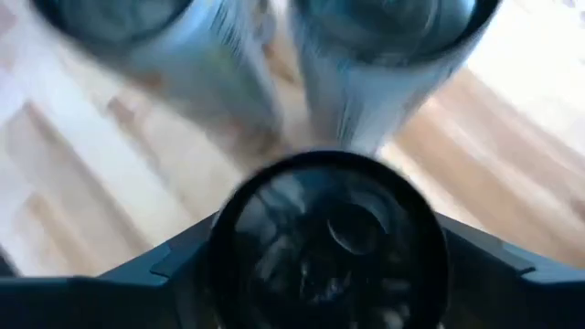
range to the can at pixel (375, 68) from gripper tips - 6 centimeters
